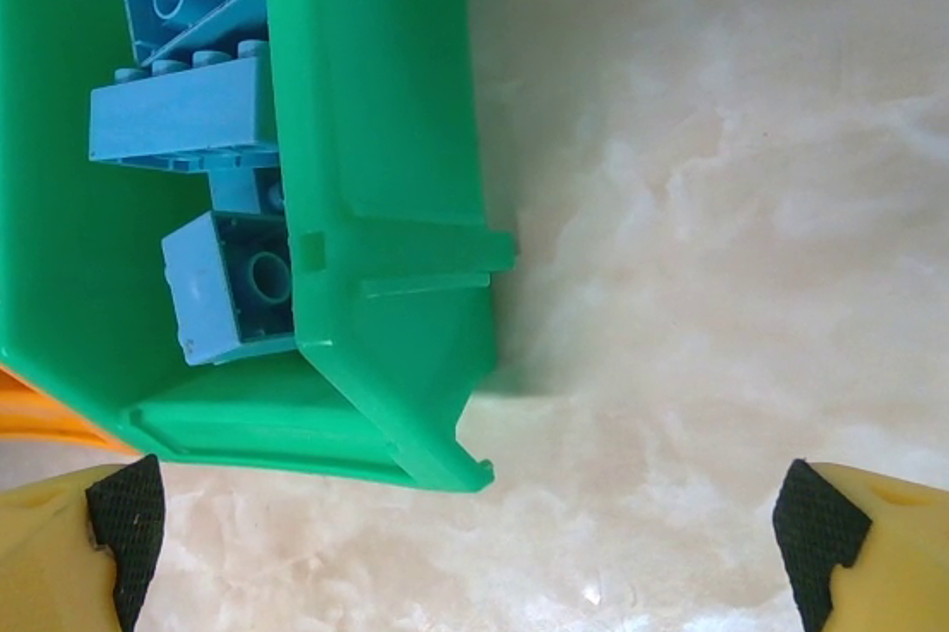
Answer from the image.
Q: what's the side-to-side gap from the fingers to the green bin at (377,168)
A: For the green bin at (377,168): 1.7 cm left.
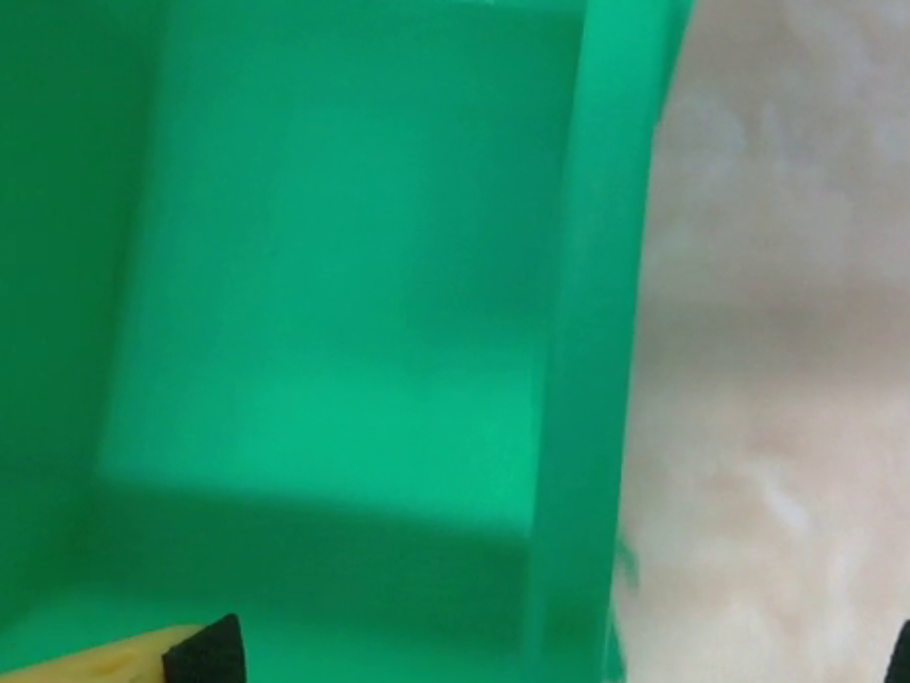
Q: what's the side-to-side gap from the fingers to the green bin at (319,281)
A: For the green bin at (319,281): 5.4 cm left.
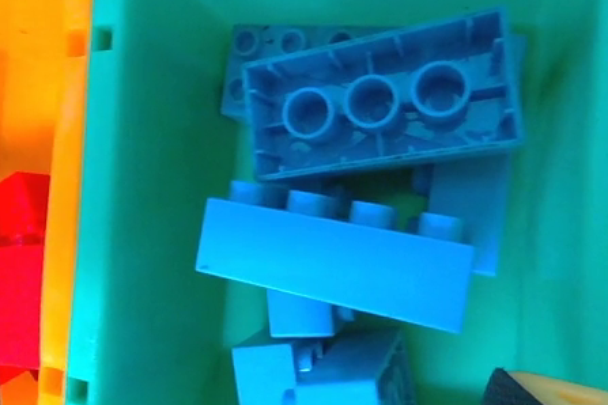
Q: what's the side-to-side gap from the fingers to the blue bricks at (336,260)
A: For the blue bricks at (336,260): 2.3 cm right.
